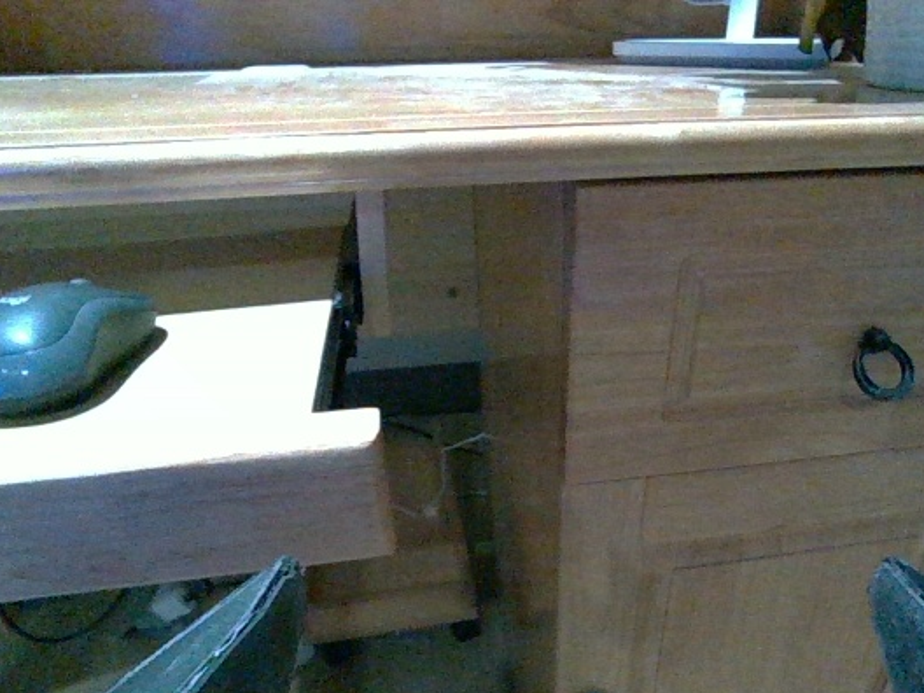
Query: Can the camera see the mouse right now? Answer yes or no.
Result: yes
